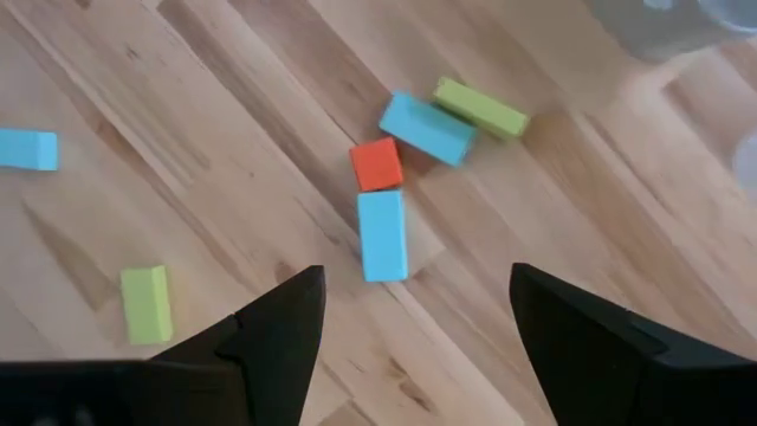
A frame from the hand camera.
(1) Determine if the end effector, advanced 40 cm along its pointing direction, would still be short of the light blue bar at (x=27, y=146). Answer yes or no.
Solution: No
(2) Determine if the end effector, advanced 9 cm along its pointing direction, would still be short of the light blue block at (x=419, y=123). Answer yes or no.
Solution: Yes
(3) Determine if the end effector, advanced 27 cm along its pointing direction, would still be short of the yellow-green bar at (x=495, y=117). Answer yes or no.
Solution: No
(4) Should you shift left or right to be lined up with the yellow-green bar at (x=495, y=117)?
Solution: right
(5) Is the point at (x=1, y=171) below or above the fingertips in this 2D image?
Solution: Above
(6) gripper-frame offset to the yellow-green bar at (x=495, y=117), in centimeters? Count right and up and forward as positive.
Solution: (5.8, 2.8, 15.4)
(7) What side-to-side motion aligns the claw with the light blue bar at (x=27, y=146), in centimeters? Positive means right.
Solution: -28.9
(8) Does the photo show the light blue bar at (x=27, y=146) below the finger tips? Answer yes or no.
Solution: No
